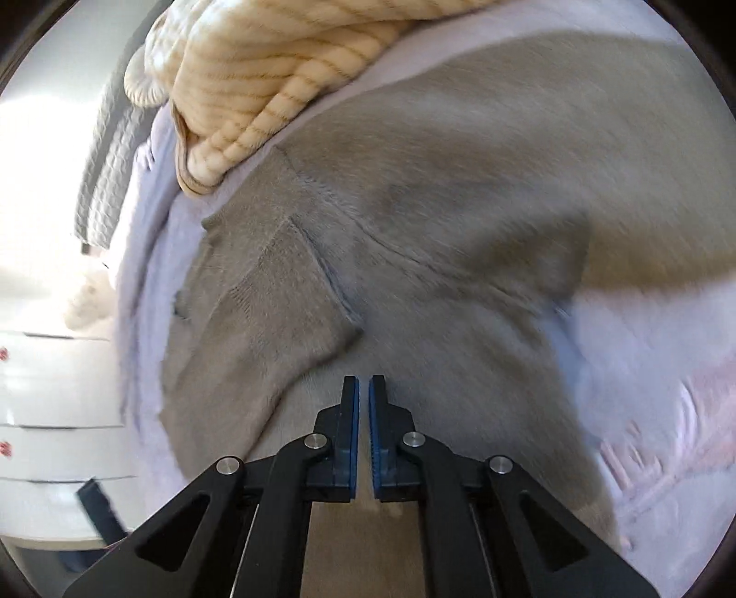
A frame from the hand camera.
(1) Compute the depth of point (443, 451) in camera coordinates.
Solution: 7.3 cm
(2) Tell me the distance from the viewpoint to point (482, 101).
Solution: 10.7 cm
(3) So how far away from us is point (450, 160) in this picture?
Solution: 11.5 cm
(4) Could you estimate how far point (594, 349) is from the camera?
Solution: 8.2 cm
